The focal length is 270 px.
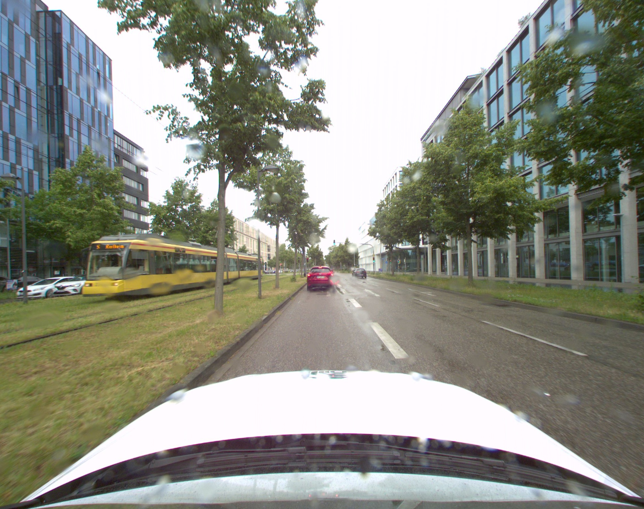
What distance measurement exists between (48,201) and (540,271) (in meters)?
46.9

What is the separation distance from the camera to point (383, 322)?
7351mm

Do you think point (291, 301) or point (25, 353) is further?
point (291, 301)

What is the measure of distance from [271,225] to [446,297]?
36.0 feet

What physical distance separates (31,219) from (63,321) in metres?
27.8

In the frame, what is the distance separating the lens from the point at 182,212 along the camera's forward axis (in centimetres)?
2893

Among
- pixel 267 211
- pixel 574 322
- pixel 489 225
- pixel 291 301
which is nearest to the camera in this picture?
pixel 574 322

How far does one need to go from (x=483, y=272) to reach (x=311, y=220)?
27.3 m

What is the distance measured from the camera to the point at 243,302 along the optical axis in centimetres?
1096

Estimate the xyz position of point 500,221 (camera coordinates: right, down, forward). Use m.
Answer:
(10.28, -1.84, 15.96)

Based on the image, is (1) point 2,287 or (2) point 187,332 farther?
(1) point 2,287

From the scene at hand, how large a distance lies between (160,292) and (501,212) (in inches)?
756

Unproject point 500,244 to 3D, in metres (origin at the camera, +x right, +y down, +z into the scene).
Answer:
(22.36, -1.22, 34.69)

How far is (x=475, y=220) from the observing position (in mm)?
18060

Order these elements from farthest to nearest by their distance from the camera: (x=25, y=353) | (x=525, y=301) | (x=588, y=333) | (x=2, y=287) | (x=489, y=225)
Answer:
(x=2, y=287), (x=489, y=225), (x=525, y=301), (x=588, y=333), (x=25, y=353)

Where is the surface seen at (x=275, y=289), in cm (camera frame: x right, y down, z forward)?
(-293, 221, 1712)

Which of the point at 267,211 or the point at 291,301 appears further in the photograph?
the point at 267,211

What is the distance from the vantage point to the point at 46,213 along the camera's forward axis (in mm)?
24551

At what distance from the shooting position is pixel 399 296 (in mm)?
14396

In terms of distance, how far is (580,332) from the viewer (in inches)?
239

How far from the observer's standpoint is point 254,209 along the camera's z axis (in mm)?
15148

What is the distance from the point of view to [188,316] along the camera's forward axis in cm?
817

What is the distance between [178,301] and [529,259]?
33.6 metres
